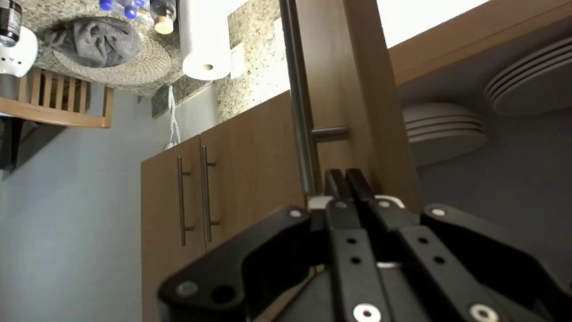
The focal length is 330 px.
**Question:** How far into the scene is the spot at (217, 21), counting from the camera? Give it in inches. Number only.
**Answer:** 40.1

**Question:** Find a long metal bar handle. Give the pixel, then the depth in inches. It may not be in the frame, in which case answer missing.
**Answer:** (300, 89), 7.5 inches

